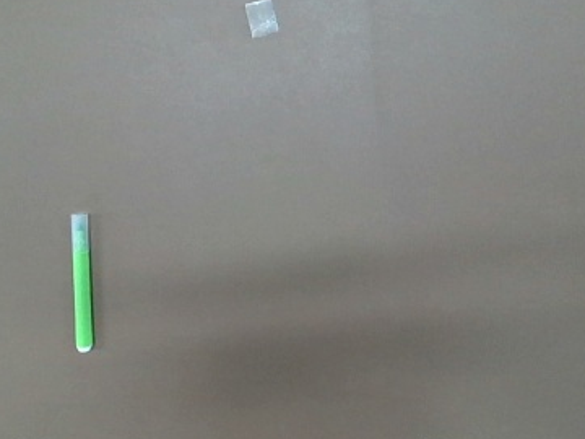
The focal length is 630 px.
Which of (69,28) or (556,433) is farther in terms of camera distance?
(556,433)

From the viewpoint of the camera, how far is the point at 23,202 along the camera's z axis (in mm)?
581

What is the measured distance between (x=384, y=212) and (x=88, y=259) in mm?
278

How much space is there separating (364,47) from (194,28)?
0.495 feet

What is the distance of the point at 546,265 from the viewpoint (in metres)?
0.575

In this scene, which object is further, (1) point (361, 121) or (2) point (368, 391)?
(2) point (368, 391)

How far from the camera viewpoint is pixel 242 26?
1.810ft

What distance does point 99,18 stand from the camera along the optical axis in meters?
0.554

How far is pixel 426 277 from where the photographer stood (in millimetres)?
580

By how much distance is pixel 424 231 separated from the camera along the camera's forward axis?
0.574 m

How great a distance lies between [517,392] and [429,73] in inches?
12.04

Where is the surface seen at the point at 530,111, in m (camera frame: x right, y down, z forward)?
(0.208, -0.095, 0.555)

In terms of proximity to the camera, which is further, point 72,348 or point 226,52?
point 72,348

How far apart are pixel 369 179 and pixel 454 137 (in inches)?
3.26

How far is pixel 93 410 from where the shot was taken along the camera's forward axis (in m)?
0.610

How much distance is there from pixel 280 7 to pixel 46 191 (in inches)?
10.68

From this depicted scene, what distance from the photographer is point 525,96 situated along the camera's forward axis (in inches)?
21.79

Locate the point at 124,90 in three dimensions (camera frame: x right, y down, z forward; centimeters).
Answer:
(-15.2, -11.6, 56.3)

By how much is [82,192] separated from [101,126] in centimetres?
6.5

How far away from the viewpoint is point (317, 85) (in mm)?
557

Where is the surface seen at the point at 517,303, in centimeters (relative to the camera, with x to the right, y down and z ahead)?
(20.6, 7.7, 58.1)
